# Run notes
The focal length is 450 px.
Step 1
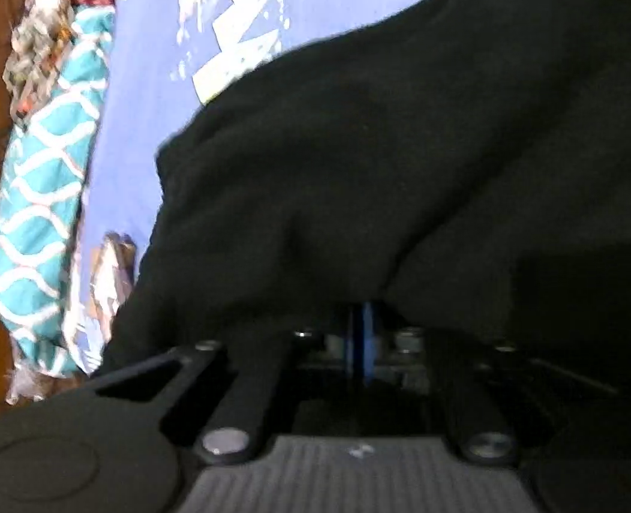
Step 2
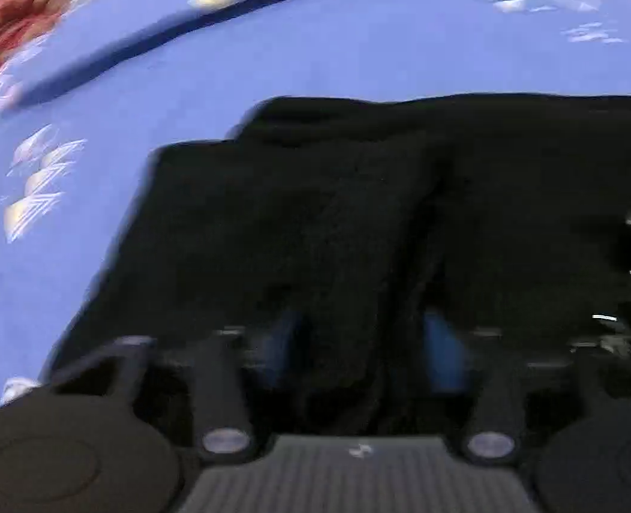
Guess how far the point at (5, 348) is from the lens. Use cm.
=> The depth is 34.2 centimetres.
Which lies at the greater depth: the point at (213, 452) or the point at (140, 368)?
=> The point at (140, 368) is deeper.
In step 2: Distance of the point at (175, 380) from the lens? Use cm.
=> I'd estimate 8.7 centimetres.
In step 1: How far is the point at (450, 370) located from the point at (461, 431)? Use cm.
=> Estimated: 2.2 centimetres.
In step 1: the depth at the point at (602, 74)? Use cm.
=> Around 10.0 centimetres.
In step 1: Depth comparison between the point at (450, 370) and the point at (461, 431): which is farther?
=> That would be the point at (450, 370).
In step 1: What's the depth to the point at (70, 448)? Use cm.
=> Somewhere near 5.9 centimetres.
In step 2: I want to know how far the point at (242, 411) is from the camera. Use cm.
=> 7.1 centimetres, roughly.
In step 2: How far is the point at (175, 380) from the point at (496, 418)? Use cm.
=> Just about 6.1 centimetres.
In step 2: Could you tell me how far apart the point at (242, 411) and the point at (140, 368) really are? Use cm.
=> Straight line: 2.6 centimetres.
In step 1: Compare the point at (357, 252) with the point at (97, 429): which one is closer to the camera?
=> The point at (97, 429), it seems.
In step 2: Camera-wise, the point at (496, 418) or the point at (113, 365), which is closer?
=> The point at (496, 418) is in front.
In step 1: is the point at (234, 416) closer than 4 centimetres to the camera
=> no
